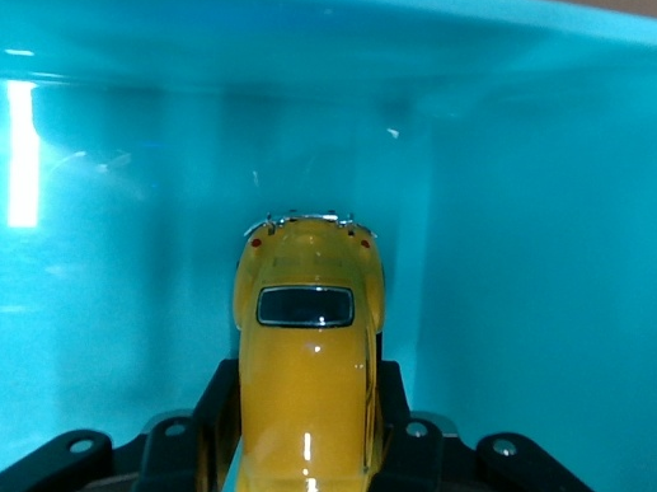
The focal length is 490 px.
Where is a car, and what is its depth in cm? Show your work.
Position in the image: (308, 285)
Edges: (239, 357), (379, 357)
Apparent size = 379 − 239 = 140 px
Real size ≈ 3.8 cm
Distance = focal length × real size ÷ apparent size = 490 × 3.8 ÷ 140 = 13.3 cm
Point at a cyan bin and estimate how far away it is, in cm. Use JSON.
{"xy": [141, 92], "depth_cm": 15.2}
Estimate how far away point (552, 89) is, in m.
0.125
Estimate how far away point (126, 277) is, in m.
0.160
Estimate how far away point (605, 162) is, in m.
0.116
